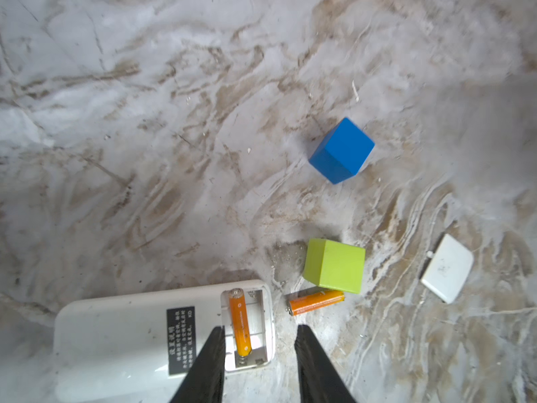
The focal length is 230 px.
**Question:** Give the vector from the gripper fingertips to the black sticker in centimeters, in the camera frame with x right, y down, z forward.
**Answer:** (-5.0, 1.1, 5.0)

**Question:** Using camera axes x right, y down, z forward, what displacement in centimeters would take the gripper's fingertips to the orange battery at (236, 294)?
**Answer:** (-1.5, 0.0, 5.6)

